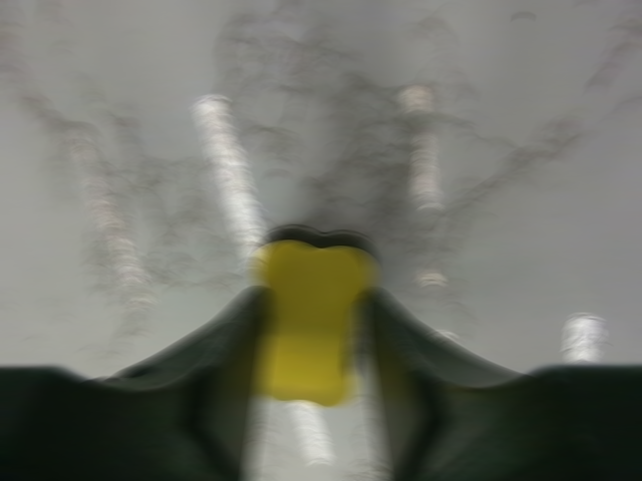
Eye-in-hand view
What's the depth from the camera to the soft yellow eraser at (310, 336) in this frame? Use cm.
14.2 cm.
